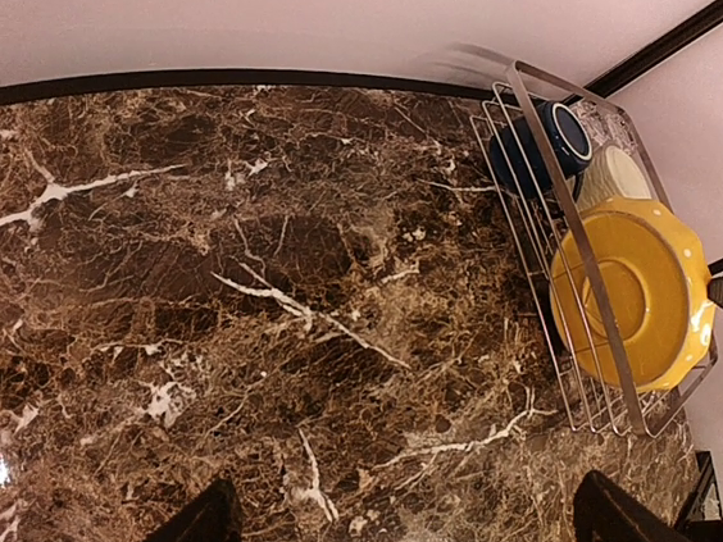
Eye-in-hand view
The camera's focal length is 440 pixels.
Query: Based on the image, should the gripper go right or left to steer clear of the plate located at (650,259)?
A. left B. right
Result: A
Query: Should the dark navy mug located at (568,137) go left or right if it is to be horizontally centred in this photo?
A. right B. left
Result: B
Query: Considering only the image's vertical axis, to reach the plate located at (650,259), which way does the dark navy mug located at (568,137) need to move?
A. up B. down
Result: B
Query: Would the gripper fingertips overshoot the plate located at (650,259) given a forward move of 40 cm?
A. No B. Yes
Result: B
